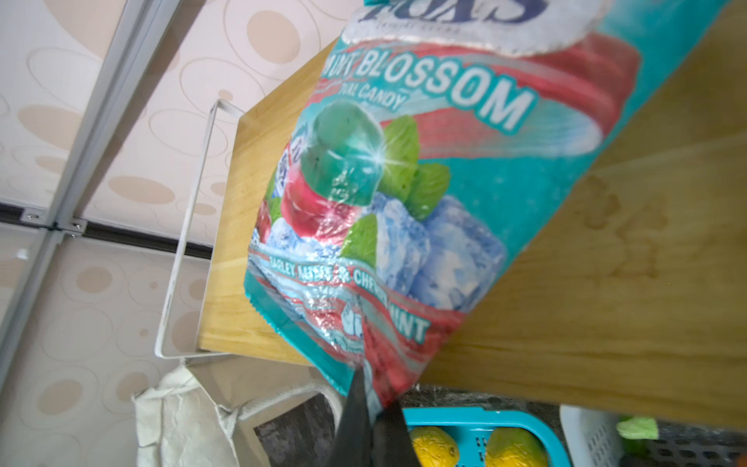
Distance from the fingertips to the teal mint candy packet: 8.9 cm.
